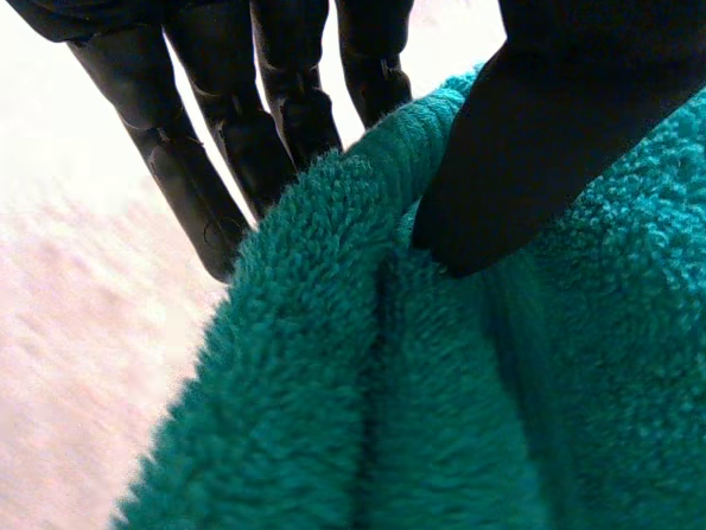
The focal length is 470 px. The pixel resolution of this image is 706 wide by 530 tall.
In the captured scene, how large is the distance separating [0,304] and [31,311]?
0.099 feet

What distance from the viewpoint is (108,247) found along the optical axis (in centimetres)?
62.4

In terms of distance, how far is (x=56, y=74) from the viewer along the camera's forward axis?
0.647m

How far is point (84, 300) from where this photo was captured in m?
0.585

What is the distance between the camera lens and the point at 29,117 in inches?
23.86

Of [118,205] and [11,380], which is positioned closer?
[11,380]

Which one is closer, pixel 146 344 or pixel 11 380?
pixel 11 380

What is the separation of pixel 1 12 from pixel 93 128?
0.585 feet

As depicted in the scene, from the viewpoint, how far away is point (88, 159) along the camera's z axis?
2.104ft

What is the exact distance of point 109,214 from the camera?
25.15 inches

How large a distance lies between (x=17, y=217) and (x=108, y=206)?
0.352 ft

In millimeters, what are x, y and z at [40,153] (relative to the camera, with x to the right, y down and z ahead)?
(-403, -144, 603)

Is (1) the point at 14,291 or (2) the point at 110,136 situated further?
(2) the point at 110,136

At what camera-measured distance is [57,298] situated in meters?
0.565

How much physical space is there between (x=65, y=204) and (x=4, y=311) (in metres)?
0.154

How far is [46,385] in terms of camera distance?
1.743 ft

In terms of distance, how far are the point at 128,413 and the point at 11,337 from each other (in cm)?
15.8

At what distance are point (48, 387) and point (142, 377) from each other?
10.6 centimetres

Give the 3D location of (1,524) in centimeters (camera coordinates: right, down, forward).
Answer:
(-35.9, 26.6, 47.1)

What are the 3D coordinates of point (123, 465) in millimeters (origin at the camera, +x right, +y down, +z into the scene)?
(-278, 244, 559)

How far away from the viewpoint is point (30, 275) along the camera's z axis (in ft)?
1.817
